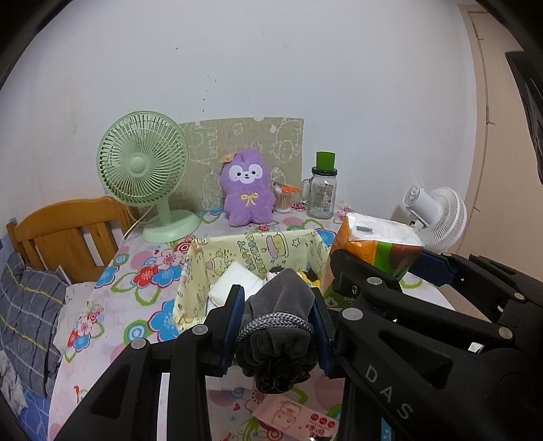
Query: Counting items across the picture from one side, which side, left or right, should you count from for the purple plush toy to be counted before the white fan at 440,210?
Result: left
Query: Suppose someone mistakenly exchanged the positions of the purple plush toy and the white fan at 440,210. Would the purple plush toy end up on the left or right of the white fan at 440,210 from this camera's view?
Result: right
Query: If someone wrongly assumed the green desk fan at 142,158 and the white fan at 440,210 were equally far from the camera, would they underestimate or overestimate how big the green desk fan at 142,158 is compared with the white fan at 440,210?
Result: overestimate
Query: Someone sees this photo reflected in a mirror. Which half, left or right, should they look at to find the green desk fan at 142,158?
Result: right
